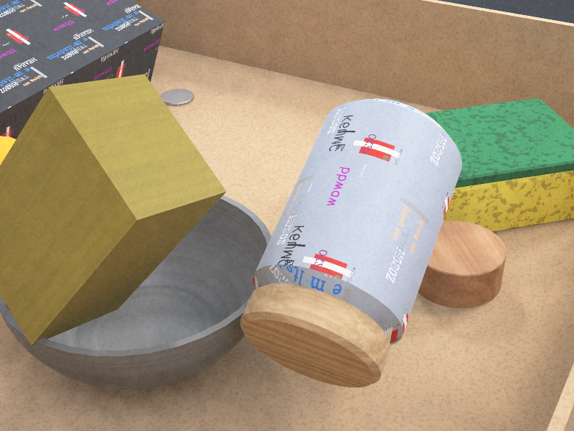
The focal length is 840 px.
Query: What's the depth to the coin located at (177,97)?
Result: I'd say 22.6 inches.
Query: The cylinder located at (464,266) is how far from the block located at (95,201)?
Result: Just about 7.3 inches.
Query: The jar located at (353,243) — depth?
Result: About 11.6 inches.
Query: I want to know how far pixel (423,201) is from the camera.
Result: Roughly 12.3 inches from the viewpoint.
Query: Estimate the camera's range to pixel (25,323).
Result: That's 12.3 inches.
